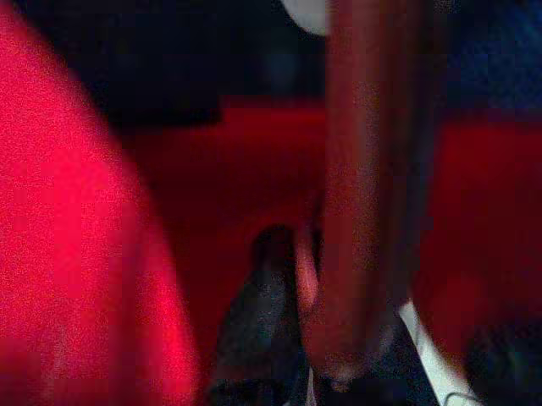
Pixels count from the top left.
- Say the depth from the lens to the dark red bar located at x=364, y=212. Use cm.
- 6.0 centimeters
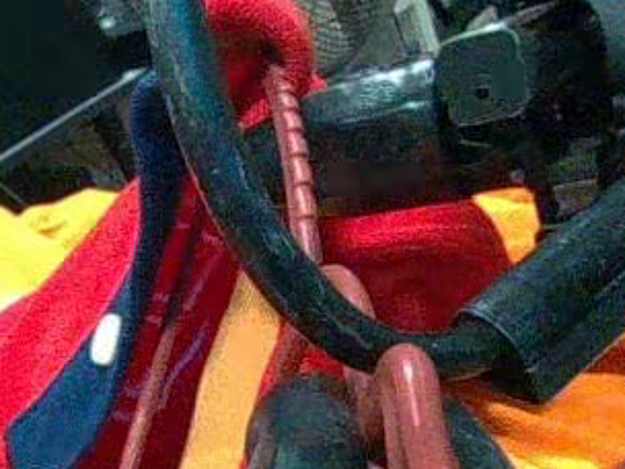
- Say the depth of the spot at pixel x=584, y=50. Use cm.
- 15.0 centimeters
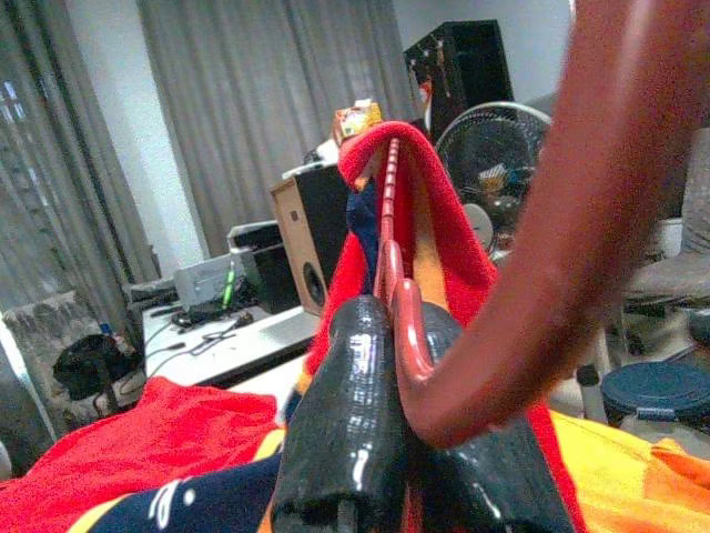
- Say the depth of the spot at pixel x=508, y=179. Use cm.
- 88.3 centimeters
